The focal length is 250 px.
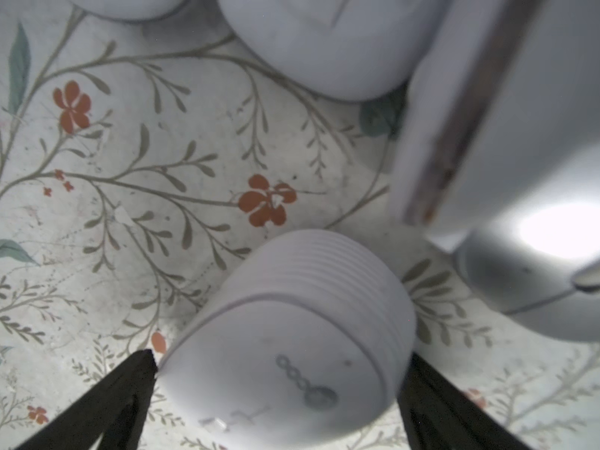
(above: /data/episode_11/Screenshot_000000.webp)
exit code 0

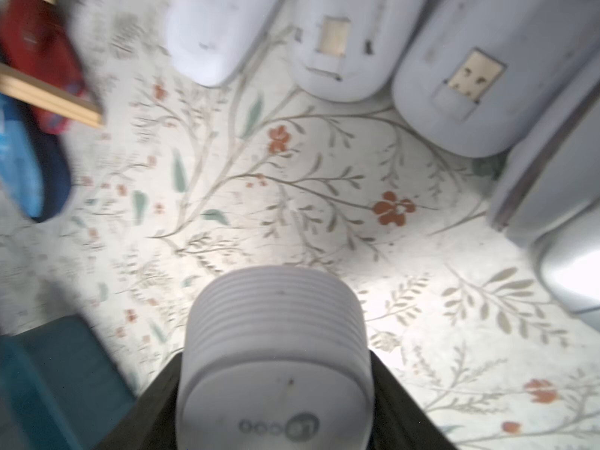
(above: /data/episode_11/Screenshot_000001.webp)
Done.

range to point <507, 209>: 8.1 centimetres
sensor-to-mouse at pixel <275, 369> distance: 6.0 centimetres
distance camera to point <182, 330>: 23.0 centimetres
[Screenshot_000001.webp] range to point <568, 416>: 13.2 centimetres
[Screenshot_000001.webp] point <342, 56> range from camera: 11.1 centimetres
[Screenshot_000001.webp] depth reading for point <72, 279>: 29.5 centimetres
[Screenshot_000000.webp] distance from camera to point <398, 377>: 7.6 centimetres
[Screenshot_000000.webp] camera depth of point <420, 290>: 9.2 centimetres
